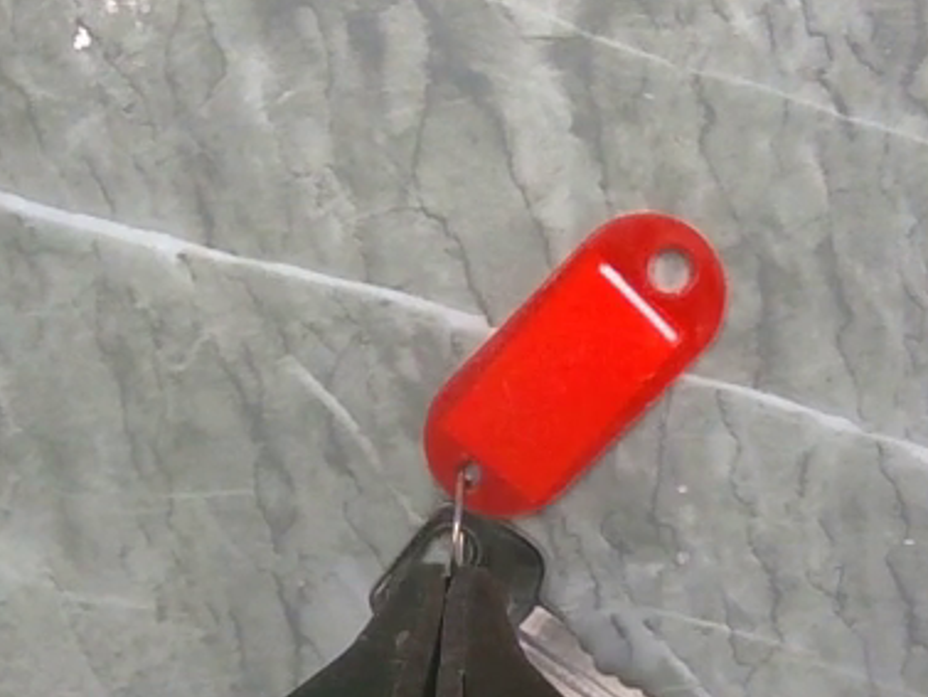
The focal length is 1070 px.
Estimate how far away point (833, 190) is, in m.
0.14
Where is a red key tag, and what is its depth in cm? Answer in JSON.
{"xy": [572, 368], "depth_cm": 14.2}
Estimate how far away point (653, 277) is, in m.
0.14
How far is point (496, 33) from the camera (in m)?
0.14
